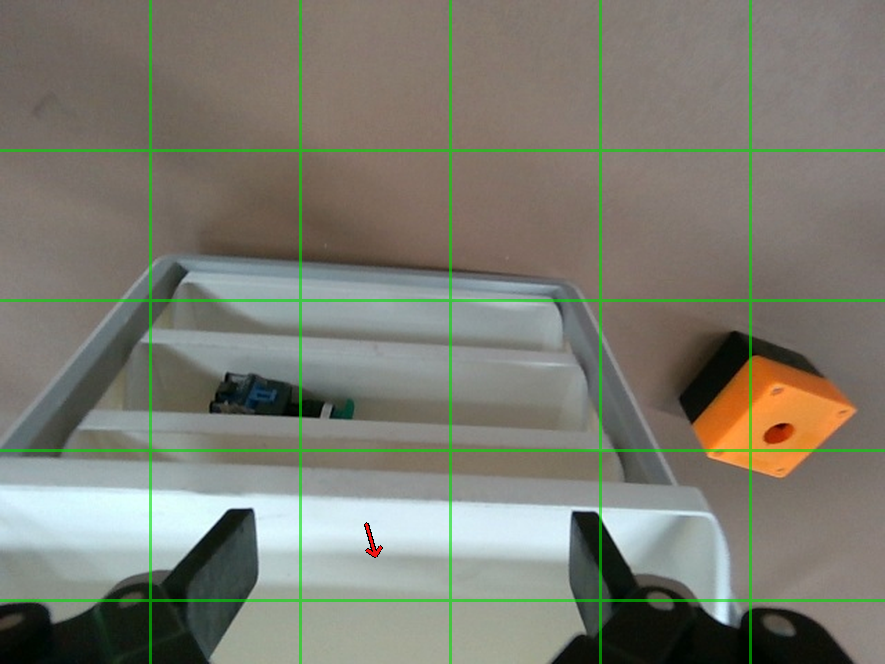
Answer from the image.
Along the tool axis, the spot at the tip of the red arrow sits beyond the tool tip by 2.9 cm.
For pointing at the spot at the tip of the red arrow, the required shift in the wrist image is down.
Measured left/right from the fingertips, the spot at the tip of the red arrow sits 1.6 cm to the left.
